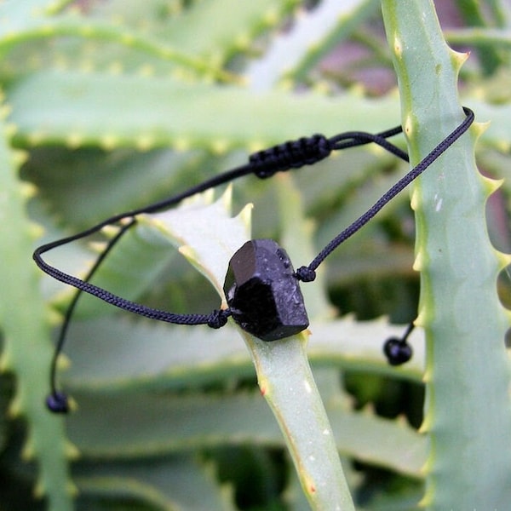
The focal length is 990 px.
Length of the sliding knot at pixel x=290, y=155? Measure in millimetres. Roughly is fine. Return JSON.
Answer: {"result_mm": 16}
How much is the width of the sliding knot at pixel x=290, y=155? Measure in millimetres. Roughly is fine. Return JSON.
Answer: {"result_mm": 5}
Any idea how wide the black tourmaline stone is? Measure in millimetres. Roughly is fine. Return JSON.
Answer: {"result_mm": 11}
Work out how far the black tourmaline stone at pixel x=265, y=291 is from the black cord at pixel x=261, y=169. Measure in millimetres. Roughly is fine. Return JSON.
Answer: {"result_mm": 45}
Identify the one closer to the camera: the sliding knot at pixel x=290, y=155 or the aloe leaf at pixel x=173, y=111. Return JSON.
Answer: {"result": "sliding knot"}
